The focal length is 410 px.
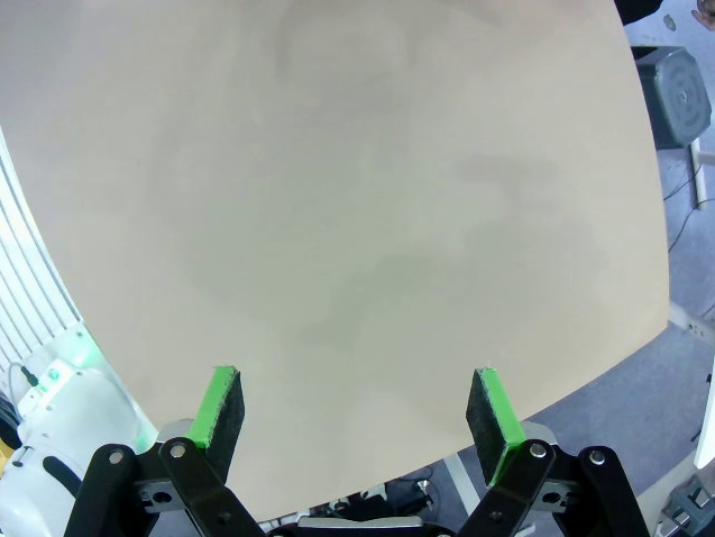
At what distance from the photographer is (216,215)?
304 millimetres

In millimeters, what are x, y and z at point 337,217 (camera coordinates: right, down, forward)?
(-16, -41, 320)

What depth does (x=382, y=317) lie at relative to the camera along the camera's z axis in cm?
35.1

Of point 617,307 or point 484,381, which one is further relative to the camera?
point 617,307

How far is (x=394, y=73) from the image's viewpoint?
29.2cm

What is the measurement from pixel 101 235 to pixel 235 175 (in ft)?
0.419

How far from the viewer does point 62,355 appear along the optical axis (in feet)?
1.451

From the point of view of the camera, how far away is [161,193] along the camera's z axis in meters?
0.292

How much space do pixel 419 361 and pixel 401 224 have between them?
0.430 ft

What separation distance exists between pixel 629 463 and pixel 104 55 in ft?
8.959

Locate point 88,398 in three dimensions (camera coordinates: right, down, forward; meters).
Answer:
(-0.339, 0.161, 0.411)

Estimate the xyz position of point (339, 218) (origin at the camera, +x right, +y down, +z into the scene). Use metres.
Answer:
(-0.014, -0.040, 0.320)

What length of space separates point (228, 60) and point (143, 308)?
0.217 metres

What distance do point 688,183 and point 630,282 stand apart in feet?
5.082

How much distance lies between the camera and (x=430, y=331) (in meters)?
0.362

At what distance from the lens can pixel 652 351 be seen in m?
1.567

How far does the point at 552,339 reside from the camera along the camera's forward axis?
38.8cm

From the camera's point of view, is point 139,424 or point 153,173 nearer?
point 153,173

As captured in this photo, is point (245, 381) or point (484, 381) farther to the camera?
point (245, 381)

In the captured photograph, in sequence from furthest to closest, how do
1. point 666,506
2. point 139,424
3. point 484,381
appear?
point 666,506 → point 139,424 → point 484,381

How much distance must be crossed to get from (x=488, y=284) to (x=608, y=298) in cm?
16.0

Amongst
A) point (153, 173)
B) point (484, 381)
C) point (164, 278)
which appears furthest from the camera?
point (164, 278)

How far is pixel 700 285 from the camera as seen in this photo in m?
1.508
